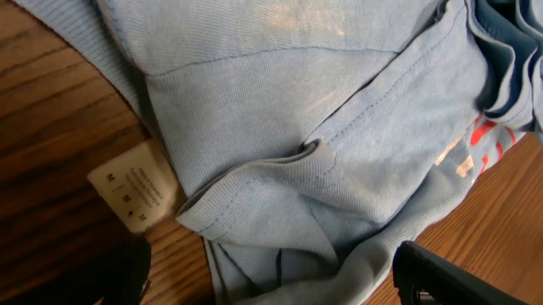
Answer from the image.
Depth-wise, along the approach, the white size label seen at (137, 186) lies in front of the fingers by 0.7 cm.
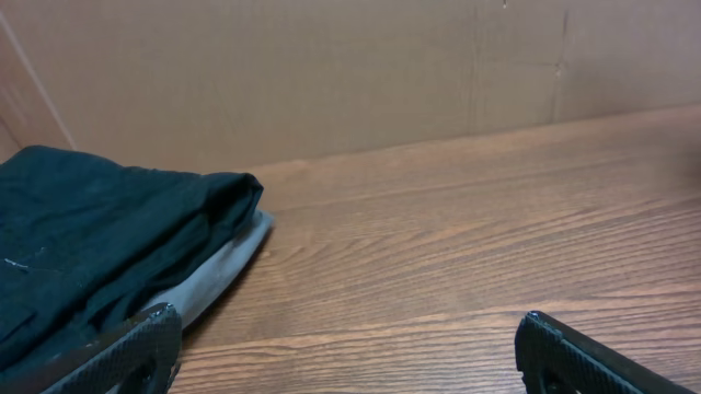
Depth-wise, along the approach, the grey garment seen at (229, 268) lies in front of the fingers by 20.0 cm.
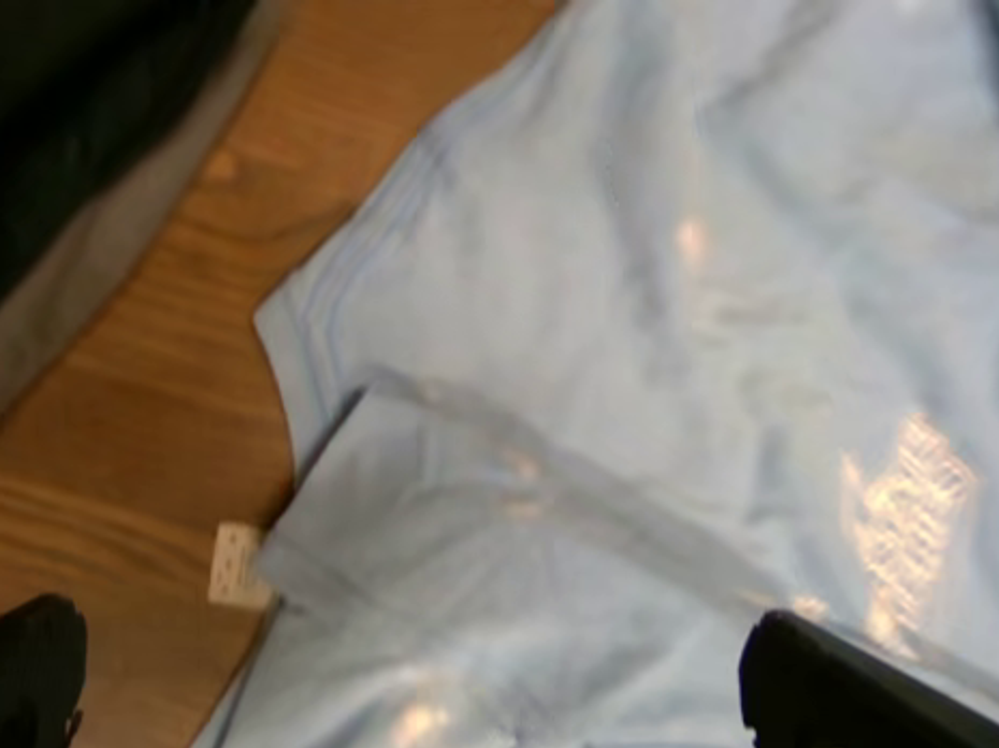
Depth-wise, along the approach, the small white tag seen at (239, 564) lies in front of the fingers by 11.1 cm.
